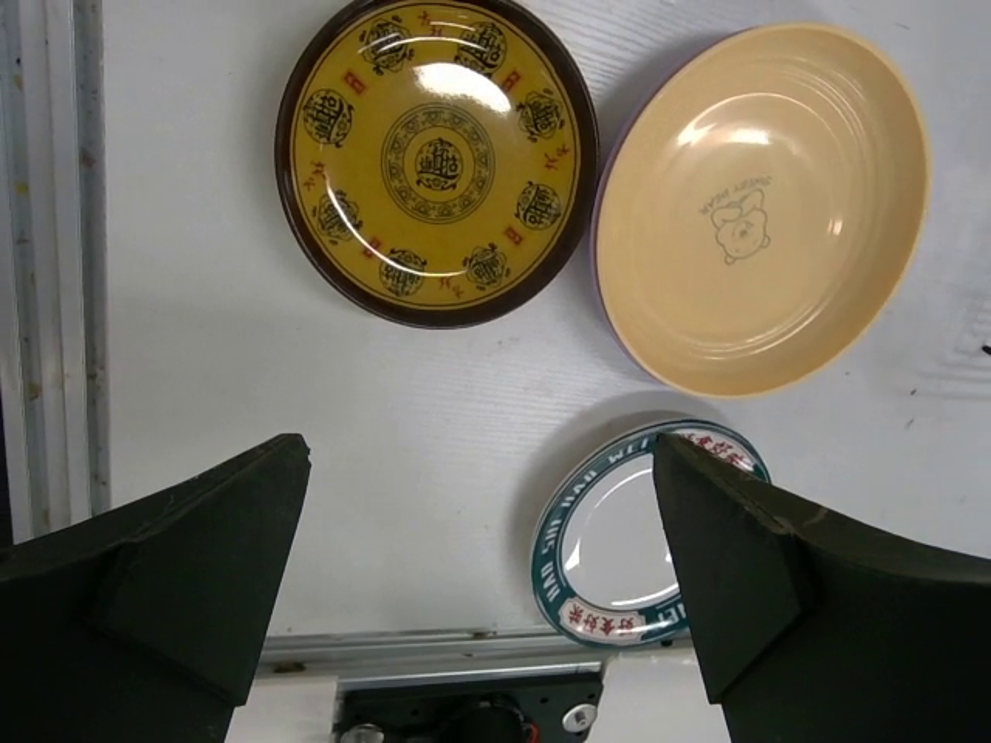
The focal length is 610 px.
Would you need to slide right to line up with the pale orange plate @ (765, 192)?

yes

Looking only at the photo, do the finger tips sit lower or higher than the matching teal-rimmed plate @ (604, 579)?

higher

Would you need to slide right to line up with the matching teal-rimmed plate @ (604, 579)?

yes

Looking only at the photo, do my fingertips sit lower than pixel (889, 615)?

no

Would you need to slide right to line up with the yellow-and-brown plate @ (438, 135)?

no

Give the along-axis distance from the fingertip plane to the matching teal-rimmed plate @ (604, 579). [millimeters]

76

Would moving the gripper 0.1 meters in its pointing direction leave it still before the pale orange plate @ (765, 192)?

yes

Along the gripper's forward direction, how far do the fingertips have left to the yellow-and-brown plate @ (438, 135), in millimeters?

184

